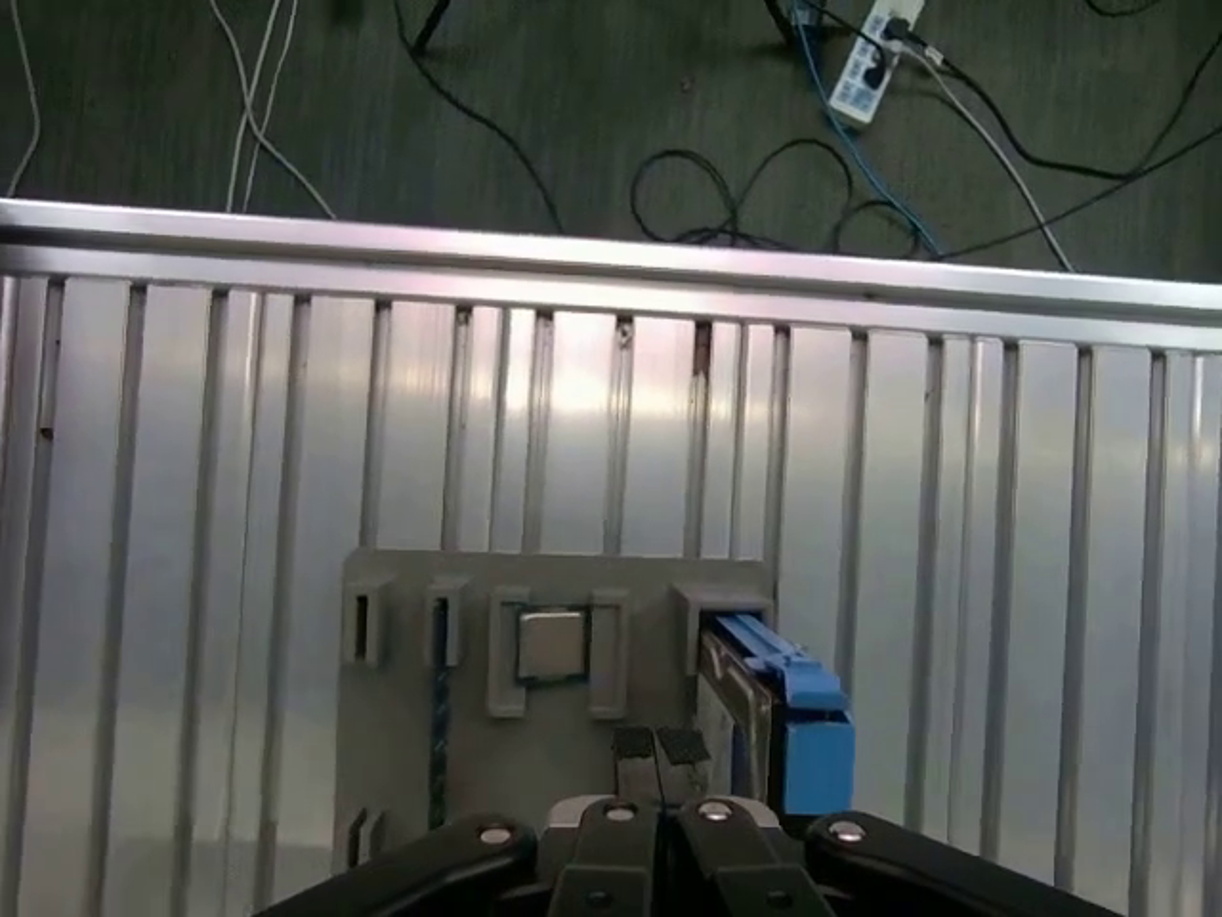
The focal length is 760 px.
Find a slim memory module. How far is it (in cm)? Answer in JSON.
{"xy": [442, 717], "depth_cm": 35.0}
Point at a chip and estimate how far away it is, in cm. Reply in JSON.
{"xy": [556, 648], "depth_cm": 35.6}
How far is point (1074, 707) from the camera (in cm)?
38.6
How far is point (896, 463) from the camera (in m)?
0.38
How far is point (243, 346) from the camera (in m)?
0.37
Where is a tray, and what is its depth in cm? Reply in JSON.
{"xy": [392, 767], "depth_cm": 36.0}
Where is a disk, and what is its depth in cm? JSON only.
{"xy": [787, 713], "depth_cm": 21.9}
